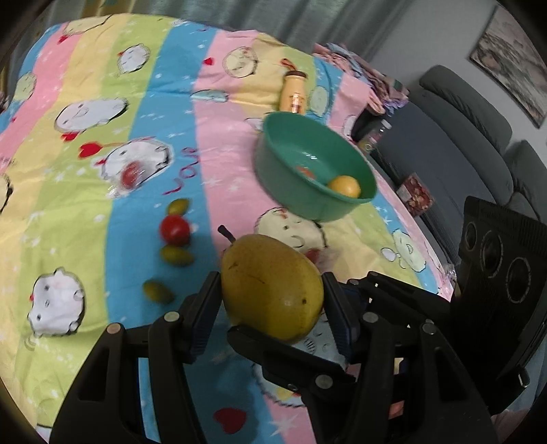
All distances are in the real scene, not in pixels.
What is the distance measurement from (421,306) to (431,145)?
2.663 ft

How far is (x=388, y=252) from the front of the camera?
1.126ft

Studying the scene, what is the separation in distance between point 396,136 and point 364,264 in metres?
0.64

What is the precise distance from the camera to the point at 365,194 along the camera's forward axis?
0.31m

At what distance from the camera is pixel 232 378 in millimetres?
136

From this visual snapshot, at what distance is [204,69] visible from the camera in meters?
0.39

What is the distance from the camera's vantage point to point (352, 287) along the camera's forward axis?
12.8 centimetres

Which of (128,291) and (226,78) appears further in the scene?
(226,78)

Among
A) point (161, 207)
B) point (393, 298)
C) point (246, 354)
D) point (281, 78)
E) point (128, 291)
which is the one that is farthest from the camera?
point (281, 78)

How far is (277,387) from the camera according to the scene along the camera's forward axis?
0.470 ft

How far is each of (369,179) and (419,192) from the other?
1.295 ft

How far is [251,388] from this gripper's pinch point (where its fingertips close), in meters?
0.11

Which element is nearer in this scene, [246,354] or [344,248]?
[246,354]

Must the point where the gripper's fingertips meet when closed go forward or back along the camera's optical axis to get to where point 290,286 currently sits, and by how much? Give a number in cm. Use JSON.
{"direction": "back", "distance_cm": 3.9}

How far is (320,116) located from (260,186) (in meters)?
0.50

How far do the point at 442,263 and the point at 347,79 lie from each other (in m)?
0.71

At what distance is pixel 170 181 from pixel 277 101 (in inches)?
17.50

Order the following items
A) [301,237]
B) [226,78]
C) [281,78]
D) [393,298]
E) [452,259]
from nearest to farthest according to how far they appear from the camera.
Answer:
1. [393,298]
2. [301,237]
3. [226,78]
4. [281,78]
5. [452,259]

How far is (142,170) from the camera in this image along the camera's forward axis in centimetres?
20.4

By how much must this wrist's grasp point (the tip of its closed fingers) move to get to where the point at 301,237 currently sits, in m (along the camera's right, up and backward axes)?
(0.035, 0.016, -0.142)

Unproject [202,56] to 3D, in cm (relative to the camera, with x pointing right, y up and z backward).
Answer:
(-17.5, 40.6, -36.6)

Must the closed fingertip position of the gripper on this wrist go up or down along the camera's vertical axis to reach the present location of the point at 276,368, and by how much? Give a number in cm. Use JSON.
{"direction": "down", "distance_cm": 2.4}

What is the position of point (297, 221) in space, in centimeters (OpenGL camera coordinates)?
(3.2, 0.3, -29.0)

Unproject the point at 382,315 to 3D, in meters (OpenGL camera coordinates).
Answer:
(0.071, -0.061, -0.114)

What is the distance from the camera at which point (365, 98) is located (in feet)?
1.99

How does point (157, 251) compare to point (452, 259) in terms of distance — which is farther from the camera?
point (452, 259)

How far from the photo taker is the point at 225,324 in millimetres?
165
